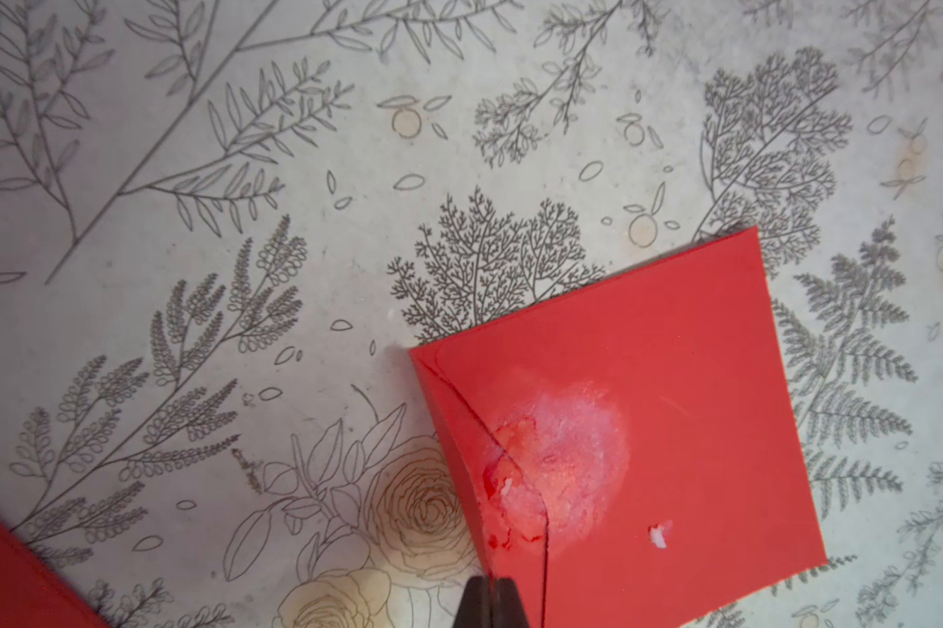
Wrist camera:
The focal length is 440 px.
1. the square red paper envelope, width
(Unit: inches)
4.2
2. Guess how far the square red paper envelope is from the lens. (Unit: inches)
5.1
